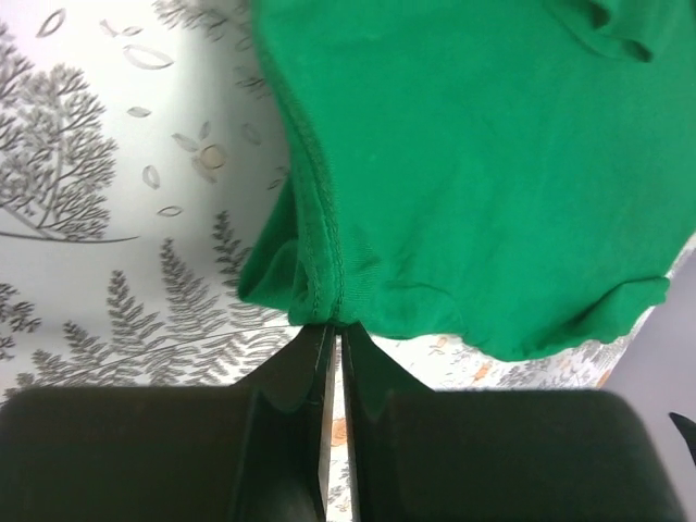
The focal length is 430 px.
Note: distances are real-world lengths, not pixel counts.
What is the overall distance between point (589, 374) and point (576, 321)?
23.3 cm

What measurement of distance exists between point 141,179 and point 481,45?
0.468 feet

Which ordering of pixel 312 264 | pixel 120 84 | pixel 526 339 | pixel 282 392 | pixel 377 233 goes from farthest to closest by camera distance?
pixel 526 339 → pixel 377 233 → pixel 312 264 → pixel 120 84 → pixel 282 392

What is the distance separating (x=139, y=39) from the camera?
10.7 centimetres

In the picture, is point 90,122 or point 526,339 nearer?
point 90,122

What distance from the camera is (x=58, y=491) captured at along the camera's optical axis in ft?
0.097

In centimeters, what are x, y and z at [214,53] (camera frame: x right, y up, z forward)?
(-3.5, 5.9, 11.9)

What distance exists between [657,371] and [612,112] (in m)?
0.563

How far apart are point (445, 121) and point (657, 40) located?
5.54 inches

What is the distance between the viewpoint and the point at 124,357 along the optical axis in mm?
145

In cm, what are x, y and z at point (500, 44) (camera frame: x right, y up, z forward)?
(6.9, 9.4, 18.0)

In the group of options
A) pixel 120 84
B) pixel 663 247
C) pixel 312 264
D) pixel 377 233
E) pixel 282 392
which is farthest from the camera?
pixel 663 247

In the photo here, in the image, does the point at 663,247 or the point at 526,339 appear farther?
the point at 663,247

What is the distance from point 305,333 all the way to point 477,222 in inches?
5.50

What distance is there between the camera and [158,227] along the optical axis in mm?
132

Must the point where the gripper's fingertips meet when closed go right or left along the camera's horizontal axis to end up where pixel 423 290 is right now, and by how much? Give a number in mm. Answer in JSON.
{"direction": "right", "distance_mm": 41}

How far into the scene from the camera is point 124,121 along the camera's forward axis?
11.3cm

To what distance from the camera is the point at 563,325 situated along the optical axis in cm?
39.2

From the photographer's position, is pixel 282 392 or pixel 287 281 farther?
pixel 287 281

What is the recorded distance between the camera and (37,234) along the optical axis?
0.370 feet

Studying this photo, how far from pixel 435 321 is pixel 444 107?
0.334ft

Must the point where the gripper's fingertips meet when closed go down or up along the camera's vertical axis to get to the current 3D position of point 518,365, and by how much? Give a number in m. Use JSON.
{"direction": "down", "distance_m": 0.074}

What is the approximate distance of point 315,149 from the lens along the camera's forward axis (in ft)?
0.456

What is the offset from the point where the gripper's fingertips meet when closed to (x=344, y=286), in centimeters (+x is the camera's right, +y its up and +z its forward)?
(0.3, 1.1, -0.4)

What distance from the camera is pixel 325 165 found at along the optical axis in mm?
142

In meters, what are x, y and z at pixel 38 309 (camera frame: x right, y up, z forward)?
(-0.087, -0.013, 0.122)

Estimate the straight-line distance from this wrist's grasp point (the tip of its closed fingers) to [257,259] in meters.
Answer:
0.035
